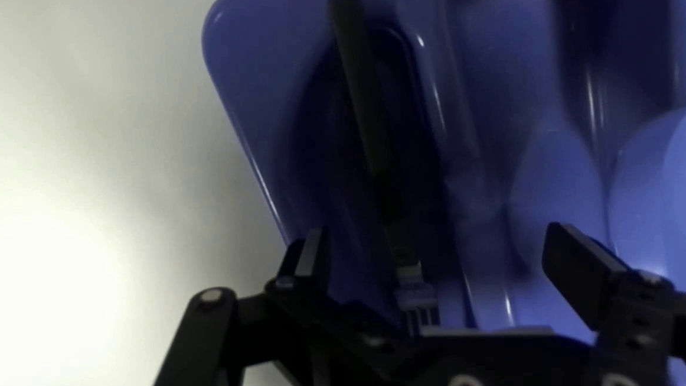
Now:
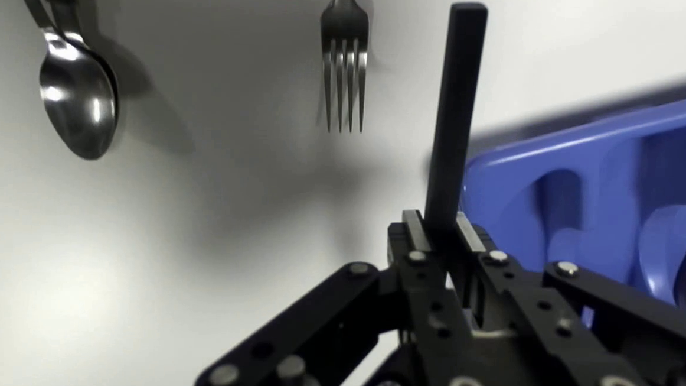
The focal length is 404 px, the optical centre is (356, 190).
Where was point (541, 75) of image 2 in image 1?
out of view
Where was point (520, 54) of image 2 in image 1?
out of view
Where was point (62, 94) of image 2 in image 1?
out of view
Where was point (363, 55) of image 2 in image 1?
out of view
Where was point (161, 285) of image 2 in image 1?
out of view
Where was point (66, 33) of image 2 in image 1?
out of view
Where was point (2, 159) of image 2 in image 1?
out of view
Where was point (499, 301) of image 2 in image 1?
on the gripper
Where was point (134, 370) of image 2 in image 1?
out of view
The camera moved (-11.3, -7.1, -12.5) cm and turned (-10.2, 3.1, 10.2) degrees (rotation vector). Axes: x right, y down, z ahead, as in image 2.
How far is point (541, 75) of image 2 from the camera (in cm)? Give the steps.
Match in image 1: out of view, so can't triangulate
Estimated depth ≈ 23.9 cm
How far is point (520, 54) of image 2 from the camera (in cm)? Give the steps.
Match in image 1: out of view, so can't triangulate
Estimated depth ≈ 23.3 cm
